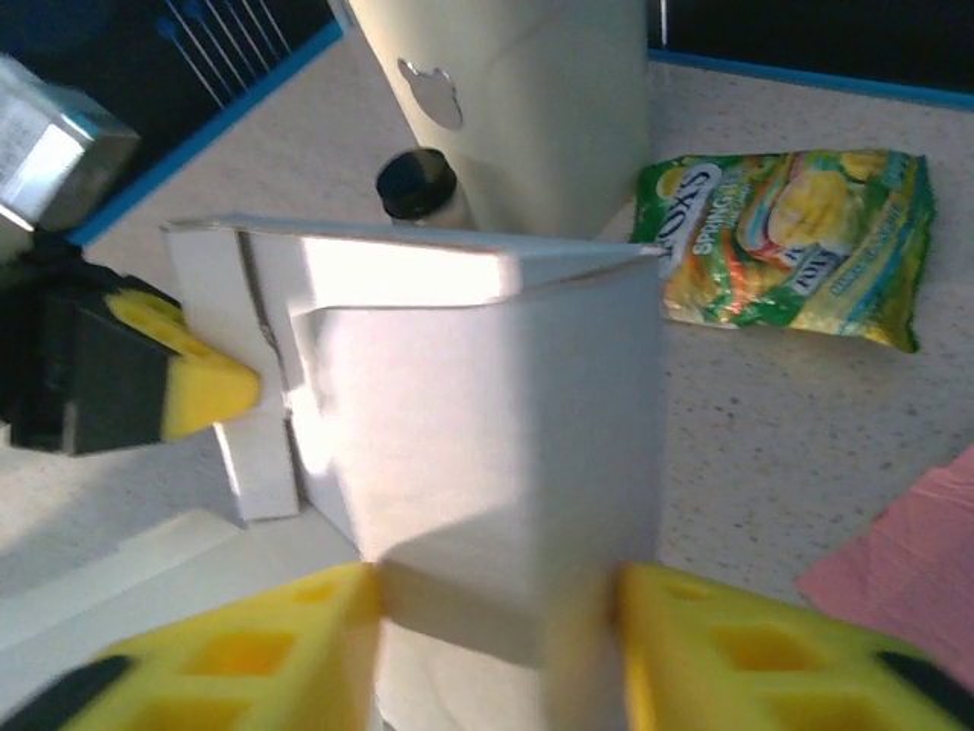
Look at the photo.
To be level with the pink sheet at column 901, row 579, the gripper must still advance ten centimetres.
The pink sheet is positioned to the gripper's right.
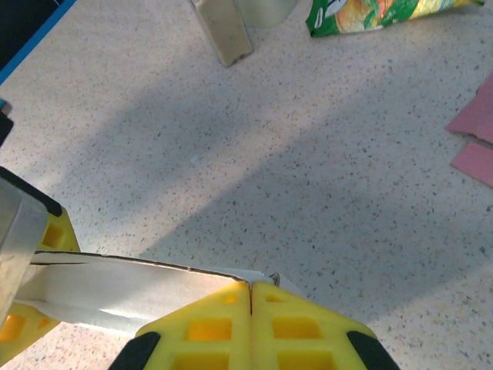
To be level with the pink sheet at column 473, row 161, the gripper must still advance fourteen centimetres.
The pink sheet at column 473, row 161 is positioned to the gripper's right.
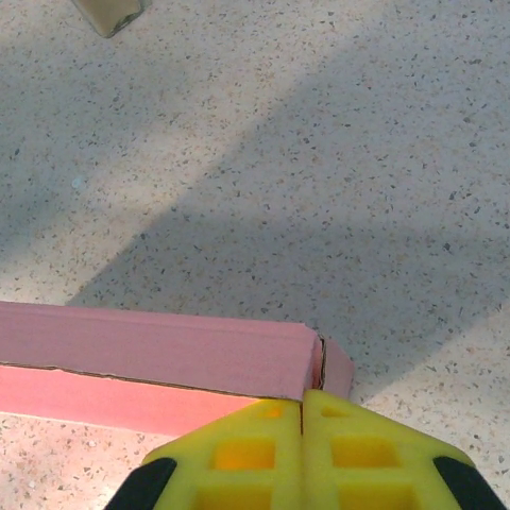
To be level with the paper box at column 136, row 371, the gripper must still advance one centimetre.
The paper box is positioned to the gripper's left.
